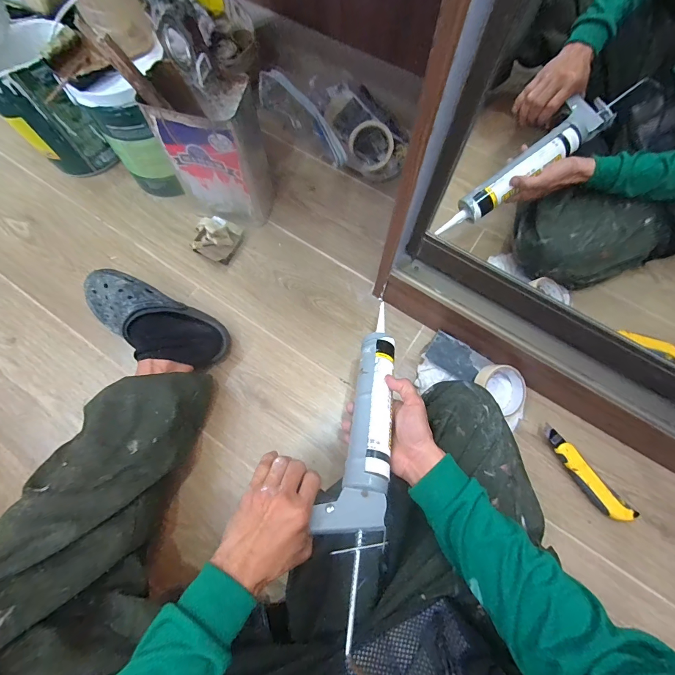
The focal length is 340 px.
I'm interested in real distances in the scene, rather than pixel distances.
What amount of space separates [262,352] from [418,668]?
46.9 centimetres

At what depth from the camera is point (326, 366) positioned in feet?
2.02

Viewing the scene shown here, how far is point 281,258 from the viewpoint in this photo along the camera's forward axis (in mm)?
686

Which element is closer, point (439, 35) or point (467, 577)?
point (439, 35)

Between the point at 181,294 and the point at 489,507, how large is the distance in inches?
24.06

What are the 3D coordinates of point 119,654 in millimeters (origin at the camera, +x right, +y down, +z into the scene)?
(-207, 301, 320)

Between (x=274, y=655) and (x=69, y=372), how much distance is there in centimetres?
55.0

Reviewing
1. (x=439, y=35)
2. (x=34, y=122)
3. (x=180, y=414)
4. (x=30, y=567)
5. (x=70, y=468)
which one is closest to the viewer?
(x=439, y=35)

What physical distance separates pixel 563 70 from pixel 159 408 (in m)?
0.87

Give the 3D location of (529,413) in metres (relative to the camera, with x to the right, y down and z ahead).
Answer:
(0.332, 0.132, 0.583)

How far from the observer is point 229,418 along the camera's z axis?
0.58 m

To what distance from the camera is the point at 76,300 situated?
0.65m

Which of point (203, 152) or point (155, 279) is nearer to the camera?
point (203, 152)

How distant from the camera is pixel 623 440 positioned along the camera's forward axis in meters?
0.57

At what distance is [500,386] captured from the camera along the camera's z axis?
58.8cm

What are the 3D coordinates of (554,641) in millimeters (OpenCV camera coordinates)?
(187, 263, 292)

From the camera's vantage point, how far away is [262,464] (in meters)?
0.40

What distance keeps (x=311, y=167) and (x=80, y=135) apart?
0.47 m

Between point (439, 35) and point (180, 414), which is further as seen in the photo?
point (180, 414)

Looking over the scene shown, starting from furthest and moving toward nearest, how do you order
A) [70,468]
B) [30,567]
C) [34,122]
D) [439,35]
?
[34,122]
[70,468]
[30,567]
[439,35]

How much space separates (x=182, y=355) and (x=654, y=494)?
796 millimetres

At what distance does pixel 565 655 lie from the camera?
0.931 ft

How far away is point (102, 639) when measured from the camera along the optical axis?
0.32 m
